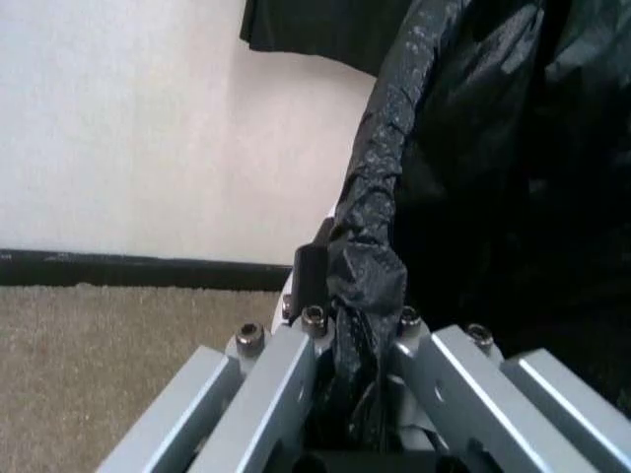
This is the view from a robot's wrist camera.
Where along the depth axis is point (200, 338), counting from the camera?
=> 50.7 cm.
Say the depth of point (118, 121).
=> 35.5 cm.
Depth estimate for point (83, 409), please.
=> 39.7 cm.
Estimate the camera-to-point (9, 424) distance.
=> 36.4 cm.
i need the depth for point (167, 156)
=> 39.5 cm.
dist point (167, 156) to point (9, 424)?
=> 29.5 cm.
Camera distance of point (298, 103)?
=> 40.1 cm.
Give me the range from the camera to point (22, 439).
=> 36.1 cm.
